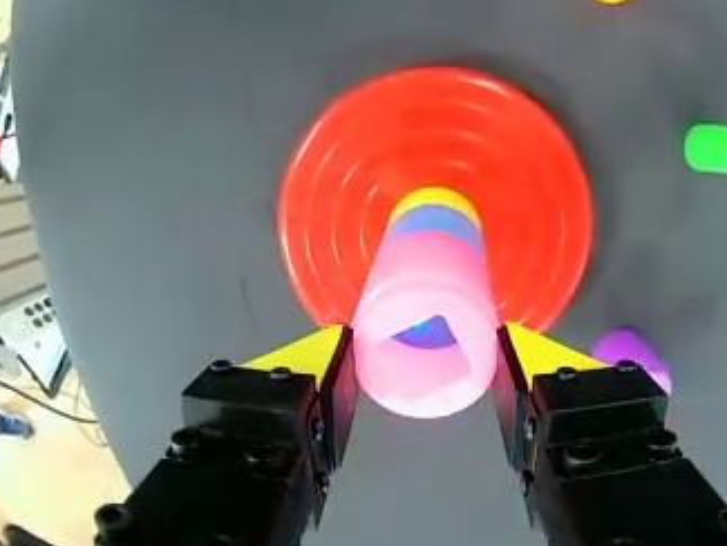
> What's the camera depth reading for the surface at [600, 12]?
Around 207 mm.
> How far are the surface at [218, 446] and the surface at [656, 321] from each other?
Around 272 mm.
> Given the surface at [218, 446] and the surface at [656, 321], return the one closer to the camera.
The surface at [218, 446].
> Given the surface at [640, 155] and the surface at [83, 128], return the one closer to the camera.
The surface at [640, 155].
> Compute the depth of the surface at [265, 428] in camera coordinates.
Around 81 mm.
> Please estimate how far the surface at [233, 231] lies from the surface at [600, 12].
Around 253 mm.
